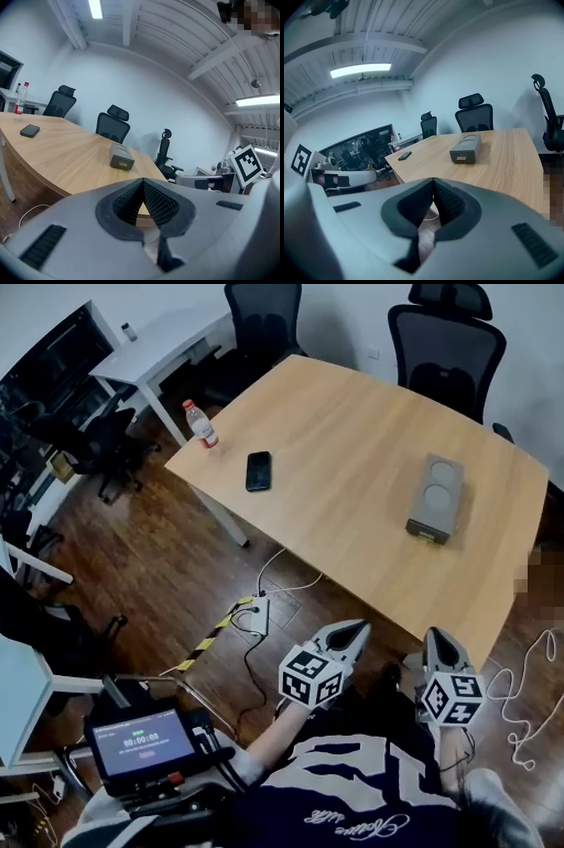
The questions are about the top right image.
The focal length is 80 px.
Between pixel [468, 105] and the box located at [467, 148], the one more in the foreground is the box located at [467, 148].
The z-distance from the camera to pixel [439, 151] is 60.4 centimetres.
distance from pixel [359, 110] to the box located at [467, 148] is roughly 313.8 centimetres
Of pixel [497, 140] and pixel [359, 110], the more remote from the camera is pixel [359, 110].
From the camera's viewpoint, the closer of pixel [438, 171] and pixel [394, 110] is pixel [438, 171].
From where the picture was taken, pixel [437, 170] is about 37.5 centimetres away.
